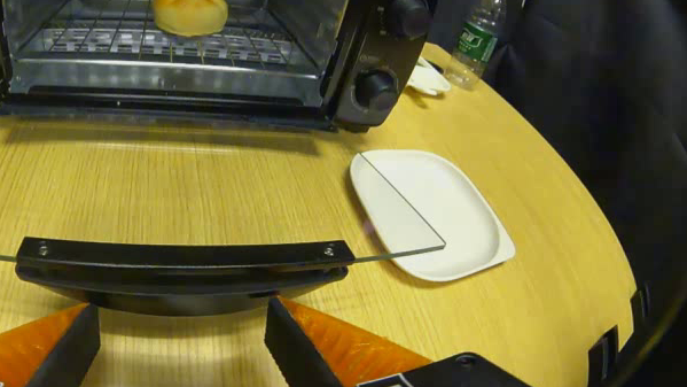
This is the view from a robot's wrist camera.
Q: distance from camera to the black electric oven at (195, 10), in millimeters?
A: Somewhere near 237 mm.
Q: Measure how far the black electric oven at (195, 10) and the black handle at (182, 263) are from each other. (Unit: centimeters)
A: Somewhere around 23.0 cm.
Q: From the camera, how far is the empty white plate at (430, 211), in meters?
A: I'd estimate 0.287 m.
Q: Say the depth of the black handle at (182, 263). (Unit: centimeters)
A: 12.3 cm, roughly.
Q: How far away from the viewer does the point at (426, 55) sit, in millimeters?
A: I'd estimate 608 mm.
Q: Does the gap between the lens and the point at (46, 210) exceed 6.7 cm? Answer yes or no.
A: yes
